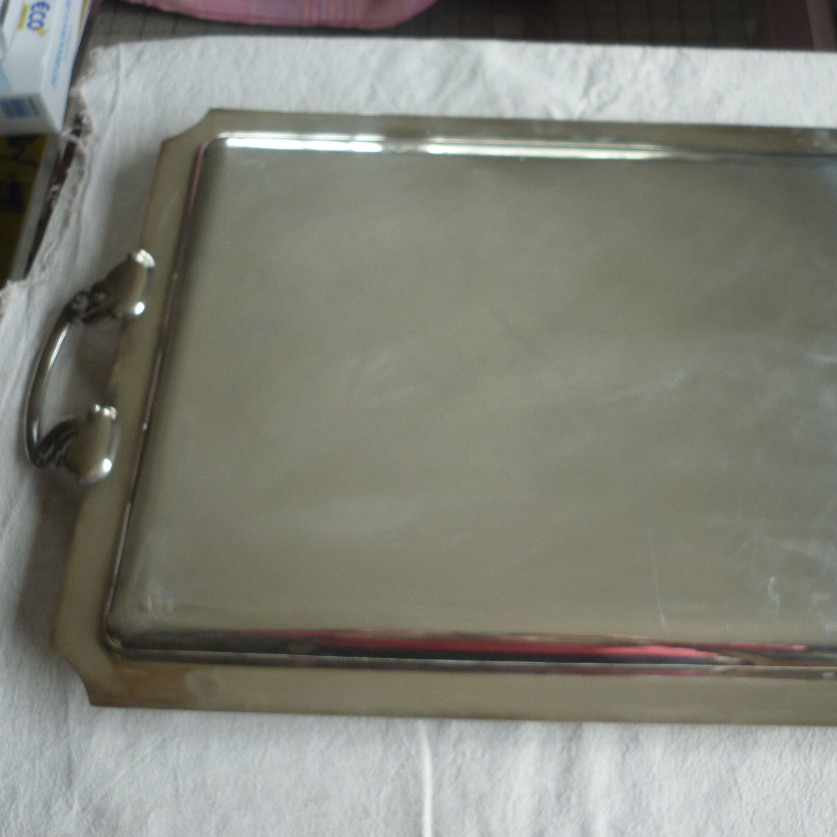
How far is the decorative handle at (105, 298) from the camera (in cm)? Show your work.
Edge pixels: (136, 251), (87, 484)
Actual span ≈ 13.5 cm
Span in the image = √((136 - 87)² + (484 - 251)²) = 238 px
Focal length ≈ 1060 px
Distance from the camera = focal length · actual span / span in the image = 1060 · 13.5 / 238 = 60.1 cm
